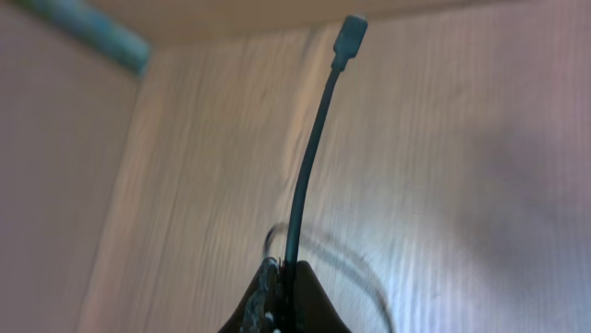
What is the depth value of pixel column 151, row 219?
about 53 cm

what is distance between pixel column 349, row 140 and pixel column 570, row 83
about 25 cm

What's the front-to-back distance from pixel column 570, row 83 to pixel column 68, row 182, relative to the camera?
about 20 cm

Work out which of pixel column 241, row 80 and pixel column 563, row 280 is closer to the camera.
pixel column 563, row 280

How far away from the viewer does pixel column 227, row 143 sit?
about 50 cm

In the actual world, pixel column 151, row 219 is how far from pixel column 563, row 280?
about 57 cm

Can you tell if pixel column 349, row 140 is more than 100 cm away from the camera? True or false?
false

